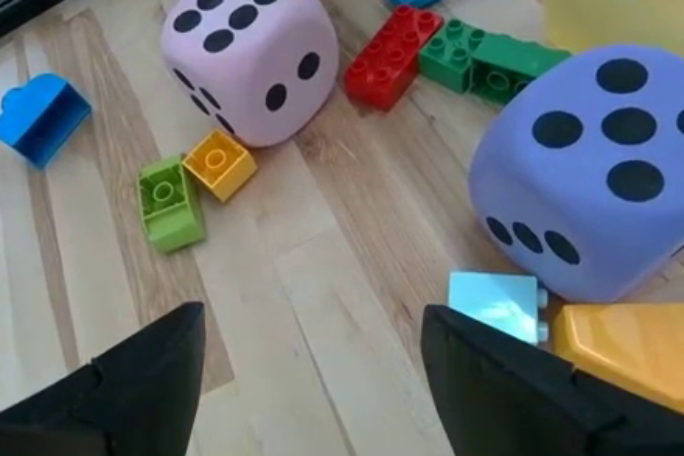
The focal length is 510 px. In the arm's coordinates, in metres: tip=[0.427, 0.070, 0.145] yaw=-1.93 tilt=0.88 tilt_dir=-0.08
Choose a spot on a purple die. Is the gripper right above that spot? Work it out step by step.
Purple die: pixel (617, 162)
Where the gripper would land: (394, 419)
Error right in the picture ≈ 0.095 m
Error up in the picture ≈ 0.073 m
Picture right, in the arm's axes = (cos(yaw), sin(yaw)) = (cos(-1.93), sin(-1.93)) = (-0.352, -0.936)
Picture up, in the arm's axes = (-sin(yaw), cos(yaw)) = (0.936, -0.352)
Move = error right × picture right + error up × picture up = 0.095 × (-0.352, -0.936) + 0.073 × (0.936, -0.352) = (0.035, -0.115) m
Target = tip + move = (0.427, 0.070) + (0.035, -0.115) = (0.462, -0.045) m
Length of the move = √(0.035² + (-0.115)²) = 0.120 m
Lined up (within 0.02 m)? 0.120 ≥ 0.02, so no
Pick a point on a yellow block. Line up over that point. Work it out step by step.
Yellow block: pixel (221, 164)
Where the gripper would land: (394, 419)
Error right in the picture ≈ -0.084 m
Error up in the picture ≈ 0.146 m
Picture right, in the arm's axes = (cos(yaw), sin(yaw)) = (cos(-1.93), sin(-1.93)) = (-0.352, -0.936)
Picture up, in the arm's axes = (-sin(yaw), cos(yaw)) = (0.936, -0.352)
Move = error right × picture right + error up × picture up = -0.084 × (-0.352, -0.936) + 0.146 × (0.936, -0.352) = (0.166, 0.027) m
Target = tip + move = (0.427, 0.070) + (0.166, 0.027) = (0.593, 0.097) m
Length of the move = √(0.166² + 0.027²) = 0.168 m
Lined up already (within 0.02 m)? 0.168 ≥ 0.02, so no
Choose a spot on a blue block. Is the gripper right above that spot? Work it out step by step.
Blue block: pixel (44, 109)
Where the gripper would land: (394, 419)
Error right in the picture ≈ -0.223 m
Error up in the picture ≈ 0.218 m
Picture right, in the arm's axes = (cos(yaw), sin(yaw)) = (cos(-1.93), sin(-1.93)) = (-0.352, -0.936)
Picture up, in the arm's axes = (-sin(yaw), cos(yaw)) = (0.936, -0.352)
Move = error right × picture right + error up × picture up = -0.223 × (-0.352, -0.936) + 0.218 × (0.936, -0.352) = (0.283, 0.132) m
Target = tip + move = (0.427, 0.070) + (0.283, 0.132) = (0.710, 0.202) m
Length of the move = √(0.283² + 0.132²) = 0.312 m
Lined up (within 0.02 m)? 0.312 ≥ 0.02, so no
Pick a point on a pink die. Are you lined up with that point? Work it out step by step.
Pink die: pixel (247, 38)
Where the gripper would land: (394, 419)
Error right in the picture ≈ -0.047 m
Error up in the picture ≈ 0.182 m
Picture right, in the arm's axes = (cos(yaw), sin(yaw)) = (cos(-1.93), sin(-1.93)) = (-0.352, -0.936)
Picture up, in the arm's axes = (-sin(yaw), cos(yaw)) = (0.936, -0.352)
Move = error right × picture right + error up × picture up = -0.047 × (-0.352, -0.936) + 0.182 × (0.936, -0.352) = (0.187, -0.020) m
Target = tip + move = (0.427, 0.070) + (0.187, -0.020) = (0.614, 0.050) m
Length of the move = √(0.187² + (-0.020)²) = 0.188 m
Lined up (within 0.02 m)? 0.188 ≥ 0.02, so no
